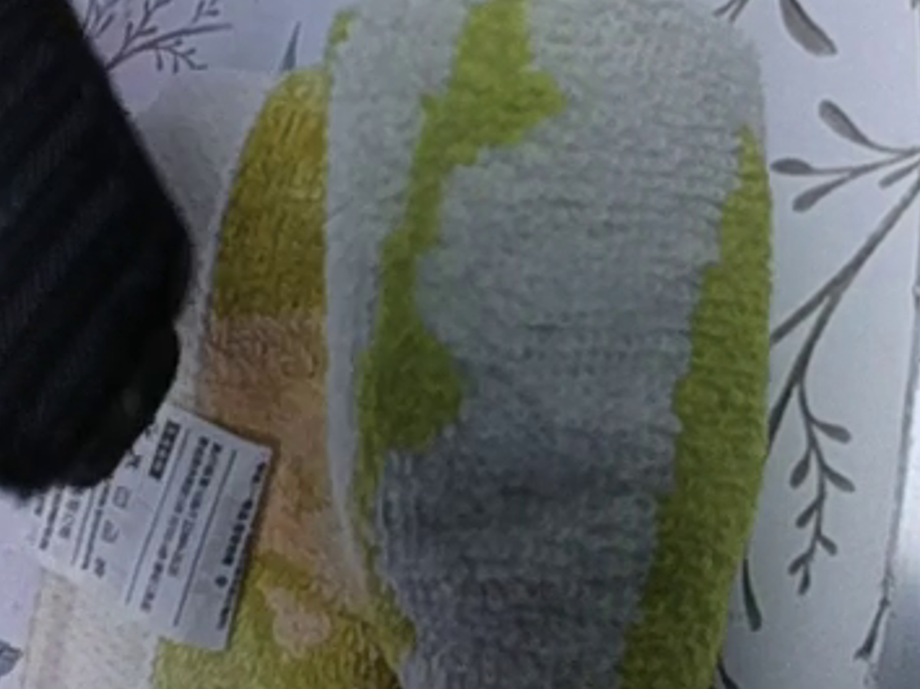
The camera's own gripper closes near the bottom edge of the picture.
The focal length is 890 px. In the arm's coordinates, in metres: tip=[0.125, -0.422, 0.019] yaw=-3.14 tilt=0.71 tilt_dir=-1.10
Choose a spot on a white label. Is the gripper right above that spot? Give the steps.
White label: at (159, 534)
Spot straight below the gripper: (594, 651)
Error right in the image ≈ -0.052 m
Error up in the image ≈ 0.014 m
Image right, in the arm's axes = (cos(yaw), sin(yaw)) = (cos(-3.14), sin(-3.14)) = (-1.000, -0.002)
Image up, in the arm's axes = (-sin(yaw), cos(yaw)) = (0.002, -1.000)
Move = error right · image right + error up · image up = -0.052 · (-1.000, -0.002) + 0.014 · (0.002, -1.000) = (0.052, -0.014) m
New position = tip + move = (0.125, -0.422) + (0.052, -0.014) = (0.177, -0.436) m
Length of the move = √(0.052² + (-0.014)²) = 0.054 m
Lined up (within 0.02 m)? 0.054 ≥ 0.02, so no
